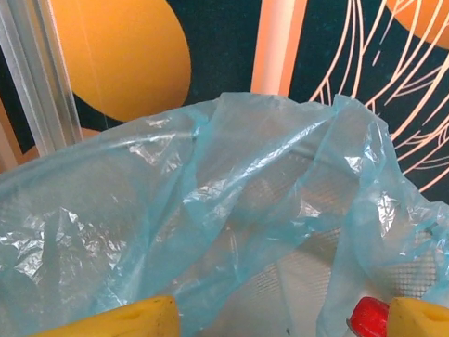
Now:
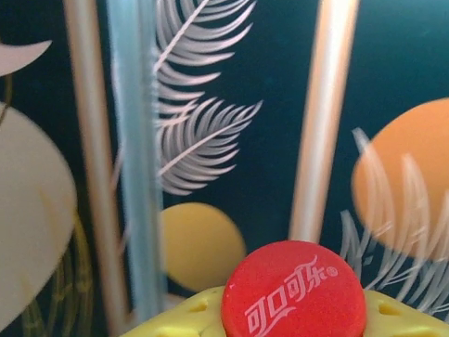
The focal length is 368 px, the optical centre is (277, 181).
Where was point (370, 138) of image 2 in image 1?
out of view
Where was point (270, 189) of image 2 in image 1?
out of view
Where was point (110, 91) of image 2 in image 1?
out of view
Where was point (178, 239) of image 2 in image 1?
[82, 36]
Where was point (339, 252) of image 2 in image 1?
[331, 48]
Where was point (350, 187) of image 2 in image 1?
out of view
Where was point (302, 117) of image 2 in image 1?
out of view
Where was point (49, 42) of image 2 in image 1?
out of view
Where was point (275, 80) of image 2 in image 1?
out of view
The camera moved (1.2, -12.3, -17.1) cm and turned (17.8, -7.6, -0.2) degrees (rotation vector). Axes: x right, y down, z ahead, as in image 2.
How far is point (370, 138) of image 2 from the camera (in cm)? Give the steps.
Same point in image 1: out of view, so can't triangulate
Estimated depth ≈ 46.9 cm
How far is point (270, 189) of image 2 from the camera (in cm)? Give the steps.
Same point in image 1: out of view, so can't triangulate
Estimated depth ≈ 53.5 cm
